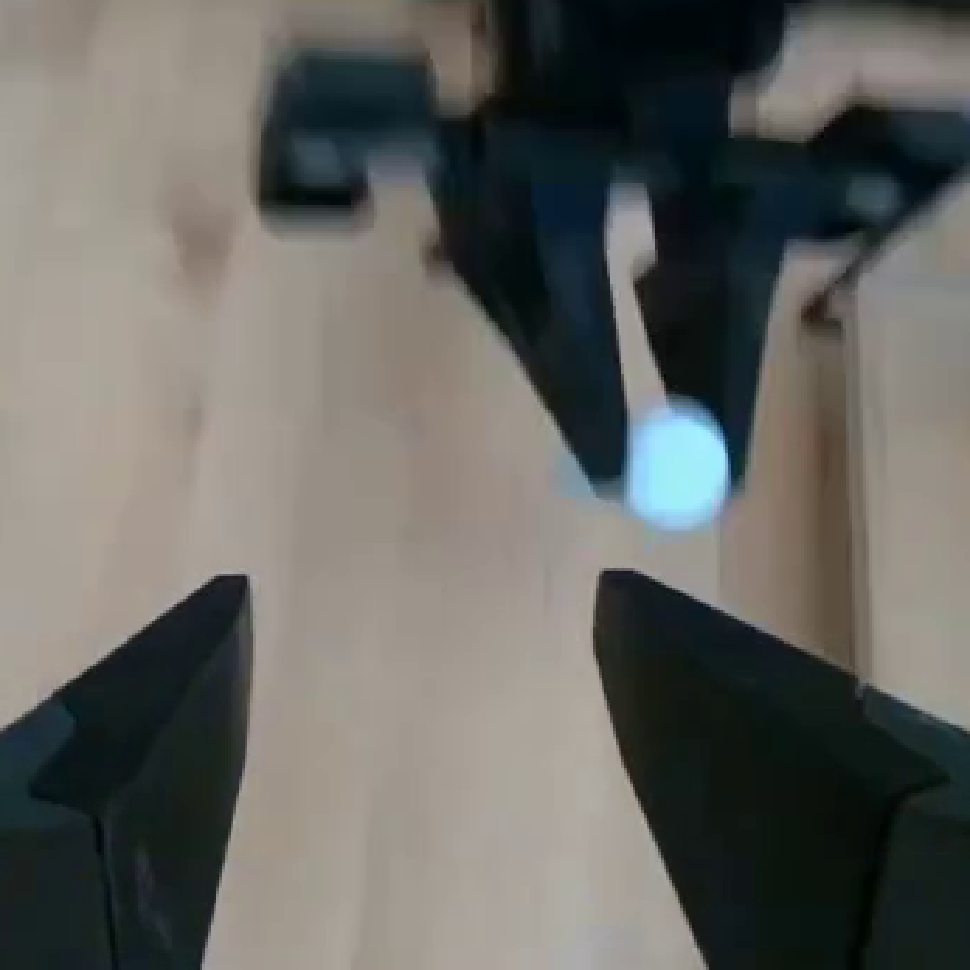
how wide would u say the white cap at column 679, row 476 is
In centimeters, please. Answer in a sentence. The true width of the white cap at column 679, row 476 is 2.3 cm.
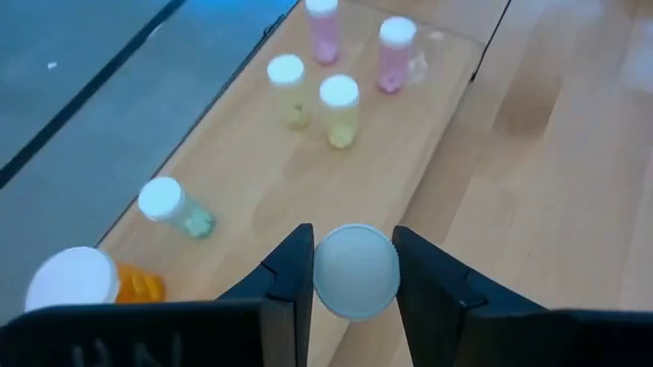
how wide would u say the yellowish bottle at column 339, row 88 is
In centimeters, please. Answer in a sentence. The true width of the yellowish bottle at column 339, row 88 is 2.4 cm.
